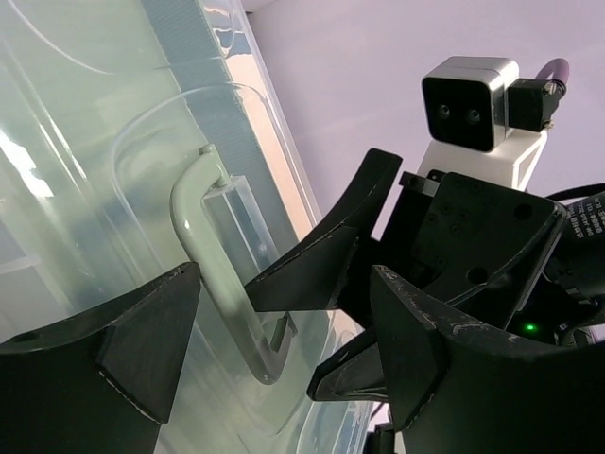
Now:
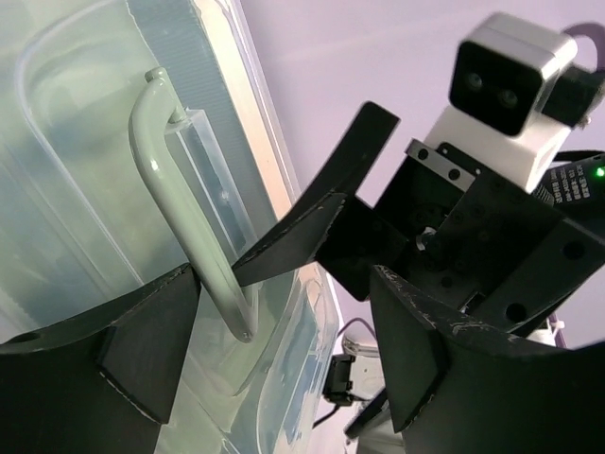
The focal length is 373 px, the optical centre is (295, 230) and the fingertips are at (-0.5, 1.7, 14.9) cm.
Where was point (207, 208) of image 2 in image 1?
[244, 259]
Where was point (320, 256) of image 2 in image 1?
[343, 303]
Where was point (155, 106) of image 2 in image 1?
[199, 173]
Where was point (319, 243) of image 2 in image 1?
[338, 285]
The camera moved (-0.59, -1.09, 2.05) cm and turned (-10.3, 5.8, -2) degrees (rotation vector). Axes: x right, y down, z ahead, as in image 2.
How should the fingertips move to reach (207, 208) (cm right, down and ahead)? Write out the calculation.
In image 1: (244, 259)
Lens distortion: small
Corrected for the turn = (244, 259) rotated by (10.3, -5.8, 2) degrees = (205, 189)
Shift in y = 189 − 208 = -19 px
Pixels from centre = 189 − 230 = -41 px
Depth = (focal length × move down − pixels from centre × move ahead) / shift = (373 × (-1.09) − (-41) × 2.05) / (-19) = (-406.57 − (-84.05)) / (-19) = -322.52 / (-19) = 17.0 cm
Right of the camera = (x − centre x) × depth / focal length = (207 − 295) × 17.0 / 373 = -4.0 cm
Down from the camera = (y − centre y) × depth / focal length = (208 − 230) × 17.0 / 373 = -1.0 cm
Offset = (right, down, depth) − fingertips = (-4.0, -1.0, 17.0) − (-0.5, 1.7, 14.9) = (-3.5, -2.7, 2.1) cm
Between the fingers? no
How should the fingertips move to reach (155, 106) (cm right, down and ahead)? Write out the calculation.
In image 1: (199, 173)
Lens distortion: small, but the point shifts too little to triangulate reliably
Depth ≈ 13.3 cm
Right of the camera = (x − centre x) × depth / focal length = (155 − 295) × 13.3 / 373 = -5.0 cm
Down from the camera = (y − centre y) × depth / focal length = (106 − 230) × 13.3 / 373 = -4.4 cm
Offset = (right, down, depth) − fingertips = (-5.0, -4.4, 13.3) − (-0.5, 1.7, 14.9) = (-4.5, -6.1, -1.6) cm
Between the fingers? no
